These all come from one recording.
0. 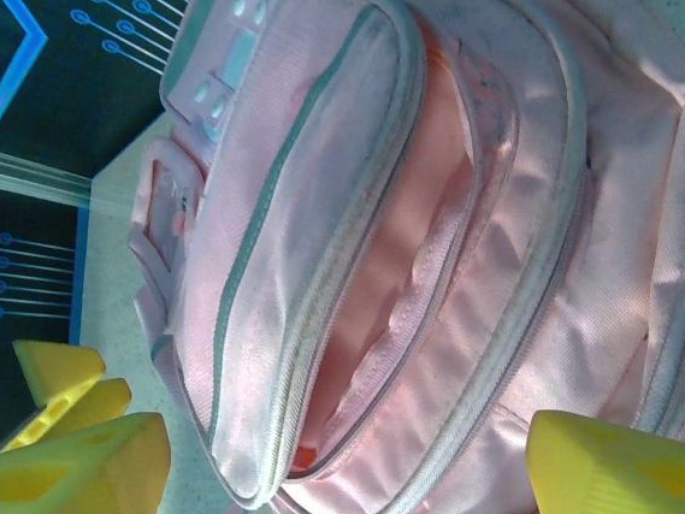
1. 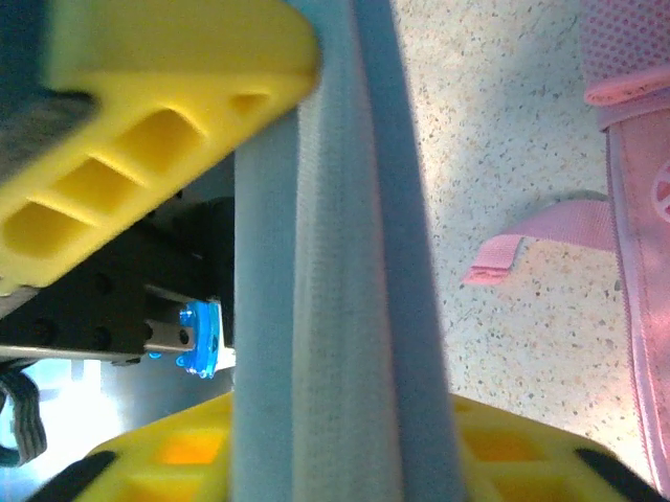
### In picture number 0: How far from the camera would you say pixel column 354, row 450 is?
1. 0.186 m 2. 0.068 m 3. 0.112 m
1

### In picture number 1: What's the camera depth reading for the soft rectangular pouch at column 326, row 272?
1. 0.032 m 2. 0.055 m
2

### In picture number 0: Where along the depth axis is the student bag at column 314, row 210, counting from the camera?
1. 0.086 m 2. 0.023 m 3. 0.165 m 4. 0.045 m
3

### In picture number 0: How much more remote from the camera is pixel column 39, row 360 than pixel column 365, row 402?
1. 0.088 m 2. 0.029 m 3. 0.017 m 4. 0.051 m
2

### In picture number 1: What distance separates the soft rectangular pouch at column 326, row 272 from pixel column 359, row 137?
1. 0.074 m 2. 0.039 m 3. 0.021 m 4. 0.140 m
3

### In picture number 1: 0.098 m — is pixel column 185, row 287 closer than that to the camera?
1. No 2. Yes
1

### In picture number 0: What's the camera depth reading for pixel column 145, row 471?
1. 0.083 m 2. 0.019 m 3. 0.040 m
1

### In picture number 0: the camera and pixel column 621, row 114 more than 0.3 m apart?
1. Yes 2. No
2

